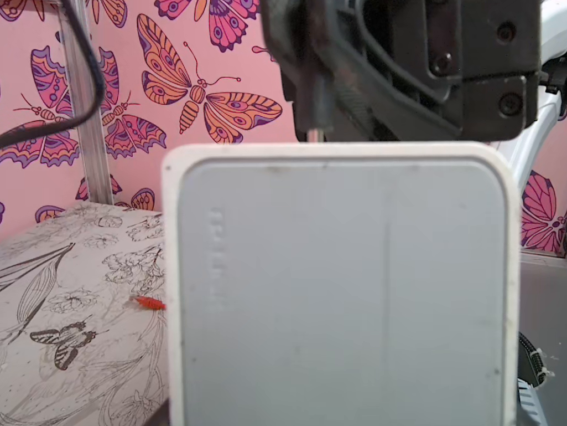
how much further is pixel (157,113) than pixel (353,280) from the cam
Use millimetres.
764 mm.
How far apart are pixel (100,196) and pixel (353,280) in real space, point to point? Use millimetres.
963 mm.
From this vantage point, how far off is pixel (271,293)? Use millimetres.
79 mm.
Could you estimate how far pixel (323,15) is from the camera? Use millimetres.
71 mm.
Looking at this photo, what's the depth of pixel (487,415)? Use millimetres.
74 mm.
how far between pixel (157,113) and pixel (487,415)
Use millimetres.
858 mm.
